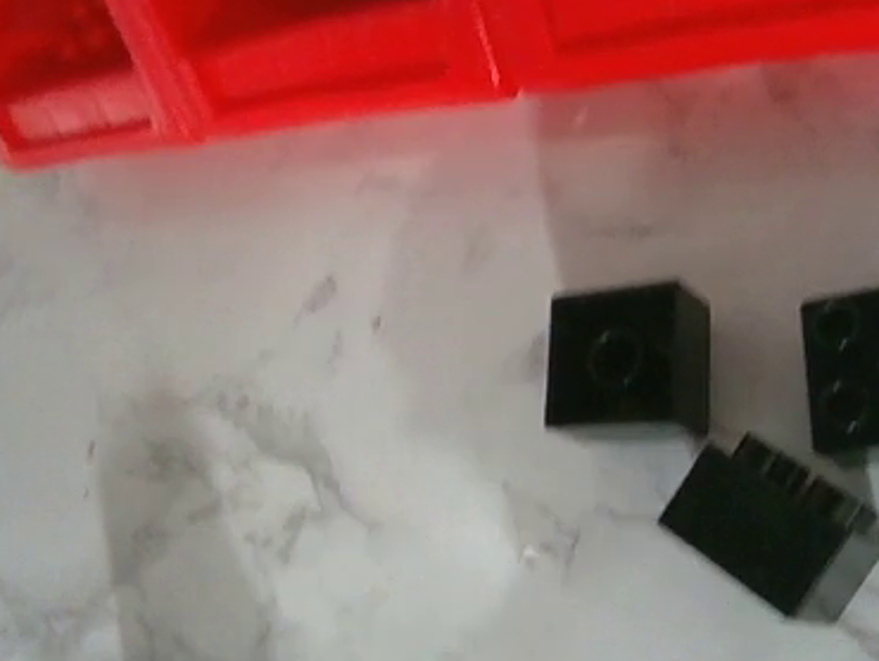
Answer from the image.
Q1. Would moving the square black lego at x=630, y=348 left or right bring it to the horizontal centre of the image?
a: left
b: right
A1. a

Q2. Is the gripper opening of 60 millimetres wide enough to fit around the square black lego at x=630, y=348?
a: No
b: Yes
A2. b

